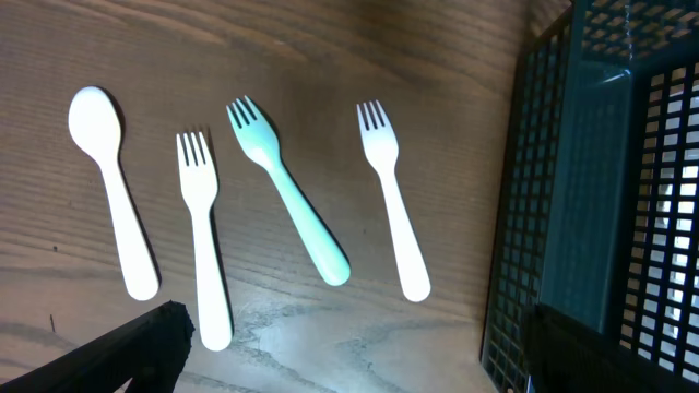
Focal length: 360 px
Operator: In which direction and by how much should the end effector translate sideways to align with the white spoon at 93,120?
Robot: 18.7 cm left
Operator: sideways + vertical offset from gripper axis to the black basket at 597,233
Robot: 20.2 cm right, 8.1 cm down
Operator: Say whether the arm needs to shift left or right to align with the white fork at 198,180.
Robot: left
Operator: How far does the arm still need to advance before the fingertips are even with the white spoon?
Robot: 18.1 cm
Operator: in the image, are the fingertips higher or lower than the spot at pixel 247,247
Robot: lower
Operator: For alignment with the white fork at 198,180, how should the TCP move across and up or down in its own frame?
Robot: 11.4 cm left, 3.2 cm down
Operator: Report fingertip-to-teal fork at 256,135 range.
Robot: 19.4 cm
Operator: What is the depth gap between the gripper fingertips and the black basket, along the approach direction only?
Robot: 17.7 cm
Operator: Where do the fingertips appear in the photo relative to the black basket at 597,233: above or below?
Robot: below
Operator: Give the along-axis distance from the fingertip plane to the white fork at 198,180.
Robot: 16.9 cm
